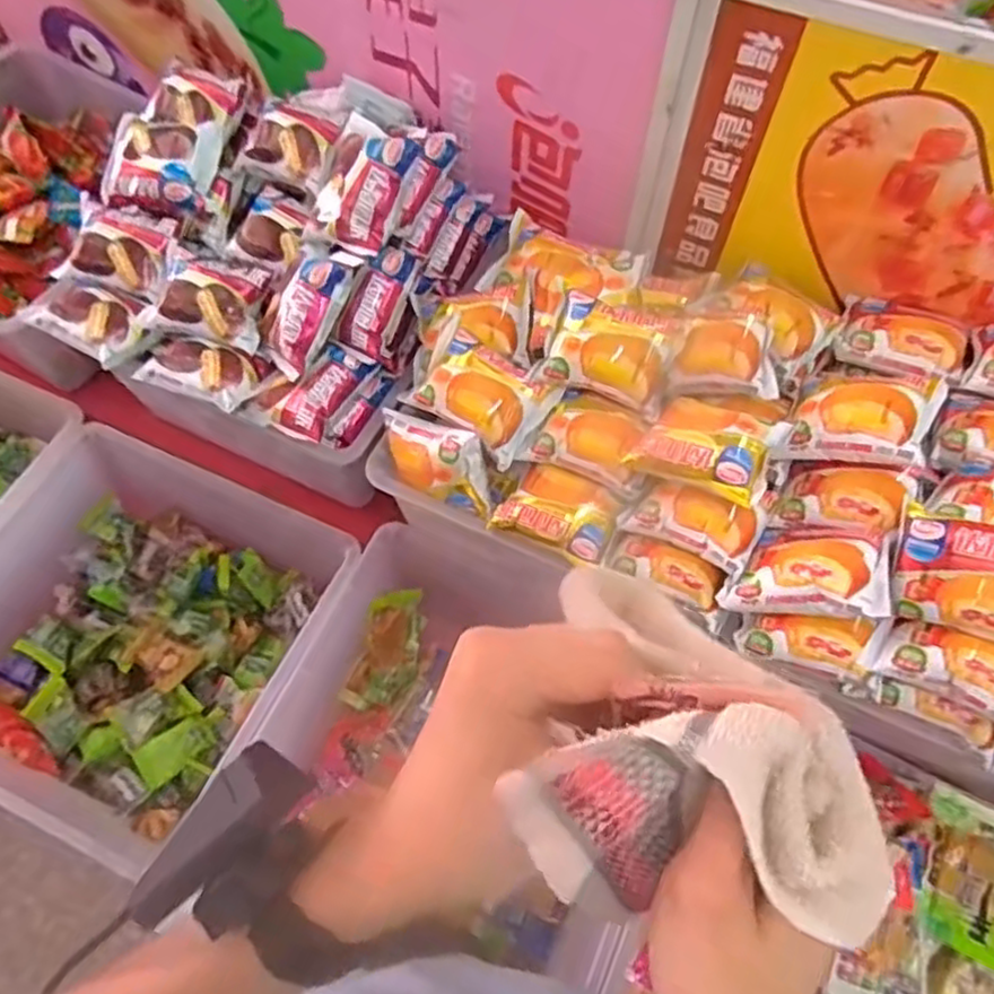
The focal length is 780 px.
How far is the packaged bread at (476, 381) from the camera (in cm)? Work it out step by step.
Endpoints: (433, 346), (541, 424)
Actual size ≈ 9.7 cm
Size in pixels = √((541 - 433)² + (424 - 346)²) = 133 px
Depth = focal length · actual size / size in pixels = 780 · 9.7 / 133 = 56.9 cm
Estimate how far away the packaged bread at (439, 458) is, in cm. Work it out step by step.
Endpoints: (386, 409), (487, 521)
Actual size ≈ 11.0 cm
Size in pixels = √((487 - 386)² + (521 - 409)²) = 151 px
Depth = focal length · actual size / size in pixels = 780 · 11.0 / 151 = 56.8 cm
